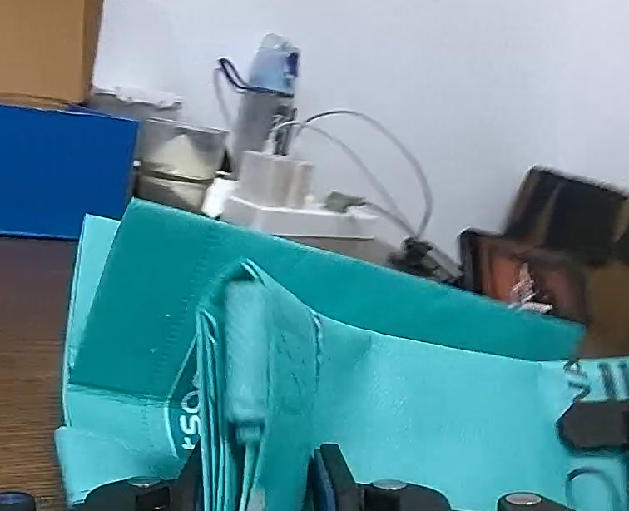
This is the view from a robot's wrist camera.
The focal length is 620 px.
1. Tell me by how much the spot at pixel [287, 38] is farther from the camera than the spot at pixel [330, 227].
a: 71 mm
b: 134 mm
c: 253 mm
d: 37 mm
b
2. What's farther from the viewpoint: the spot at pixel [536, 103] or the spot at pixel [389, 0]?
a: the spot at pixel [389, 0]
b: the spot at pixel [536, 103]
b
3. Find which of the spot at pixel [254, 35] and the spot at pixel [473, 105] lies farther from the camera.
a: the spot at pixel [473, 105]
b: the spot at pixel [254, 35]
a
4. how far apart the spot at pixel [628, 126] and the spot at pixel [287, 38]
a: 726 mm
b: 496 mm
a
5. How far is the spot at pixel [389, 0] located from the spot at pixel [254, 35]?
a: 450 mm
b: 136 mm
c: 247 mm
d: 74 mm
c
